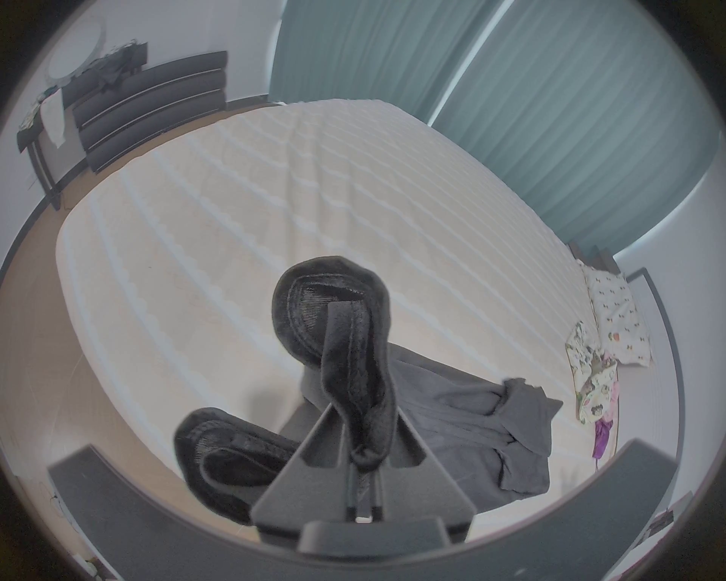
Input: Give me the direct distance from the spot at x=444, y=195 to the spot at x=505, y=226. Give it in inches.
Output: about 10.8 inches
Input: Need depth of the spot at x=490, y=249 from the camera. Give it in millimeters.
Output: about 424 millimeters
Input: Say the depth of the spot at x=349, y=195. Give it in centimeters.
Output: about 32.8 centimeters
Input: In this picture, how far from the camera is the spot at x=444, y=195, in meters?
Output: about 0.462 meters
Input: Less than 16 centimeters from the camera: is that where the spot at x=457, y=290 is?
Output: no
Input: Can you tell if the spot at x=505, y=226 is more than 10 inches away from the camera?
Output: yes
